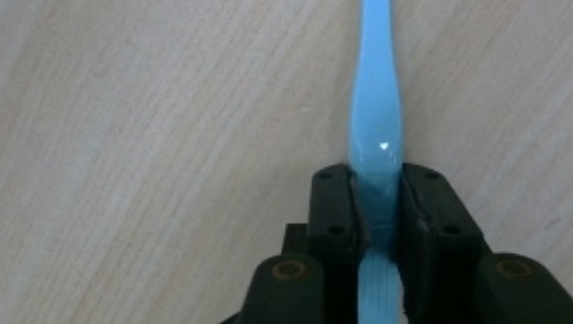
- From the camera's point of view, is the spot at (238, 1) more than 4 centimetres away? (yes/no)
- Yes
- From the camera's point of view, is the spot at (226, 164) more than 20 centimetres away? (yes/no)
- No
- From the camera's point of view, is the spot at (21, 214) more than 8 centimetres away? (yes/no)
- Yes
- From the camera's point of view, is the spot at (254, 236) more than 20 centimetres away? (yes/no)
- No
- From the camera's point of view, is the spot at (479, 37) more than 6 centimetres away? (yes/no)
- Yes
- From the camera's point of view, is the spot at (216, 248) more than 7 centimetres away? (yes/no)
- Yes
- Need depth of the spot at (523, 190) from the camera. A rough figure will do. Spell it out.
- Ten centimetres
